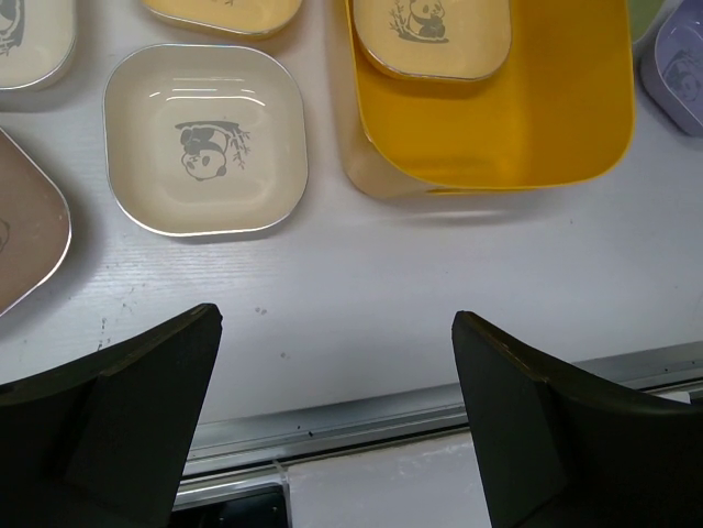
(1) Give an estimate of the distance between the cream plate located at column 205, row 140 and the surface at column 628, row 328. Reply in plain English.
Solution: Best guess: 439 millimeters.
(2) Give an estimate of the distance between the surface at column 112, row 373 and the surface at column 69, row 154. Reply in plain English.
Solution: Best guess: 313 millimeters.
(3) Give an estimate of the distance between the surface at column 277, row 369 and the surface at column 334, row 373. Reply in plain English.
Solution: Best guess: 48 millimeters.
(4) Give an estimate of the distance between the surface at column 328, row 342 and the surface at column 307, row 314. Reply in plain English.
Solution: Best guess: 30 millimeters.
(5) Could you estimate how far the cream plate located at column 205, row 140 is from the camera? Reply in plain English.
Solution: The cream plate located at column 205, row 140 sits about 350 millimeters away.
